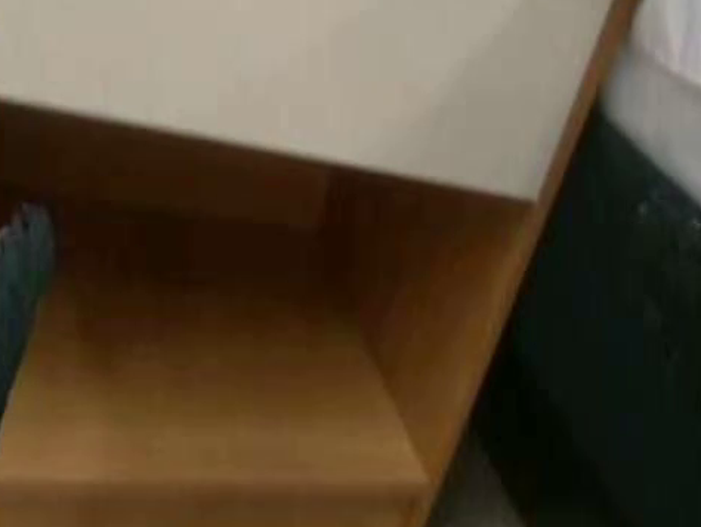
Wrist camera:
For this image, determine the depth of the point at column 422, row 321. ~658 millimetres
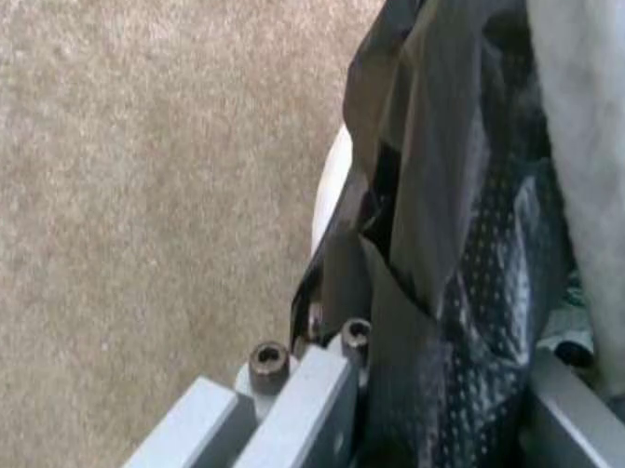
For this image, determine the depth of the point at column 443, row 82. ~75 millimetres
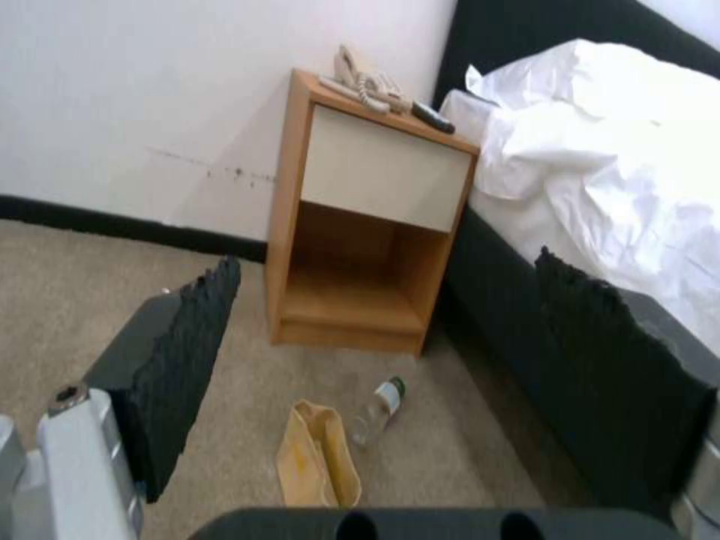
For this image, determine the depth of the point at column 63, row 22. ~799 millimetres
